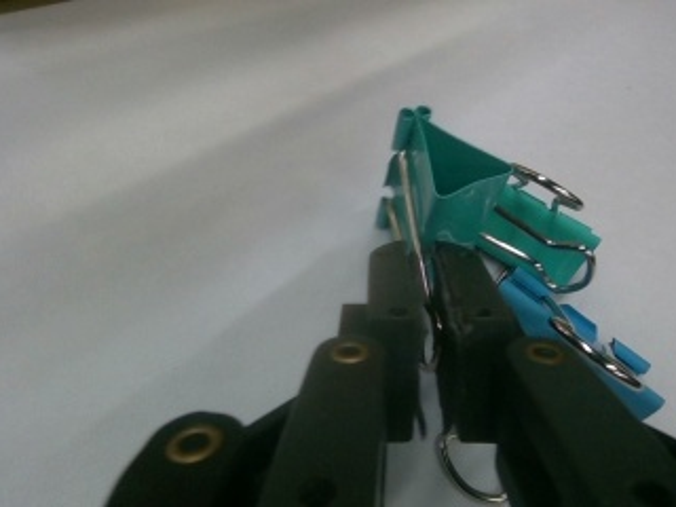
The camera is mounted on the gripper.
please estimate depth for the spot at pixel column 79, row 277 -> 12 cm
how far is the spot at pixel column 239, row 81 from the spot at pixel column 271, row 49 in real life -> 2 cm
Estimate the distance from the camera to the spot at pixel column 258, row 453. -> 6 cm
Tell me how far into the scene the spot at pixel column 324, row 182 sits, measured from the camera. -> 14 cm
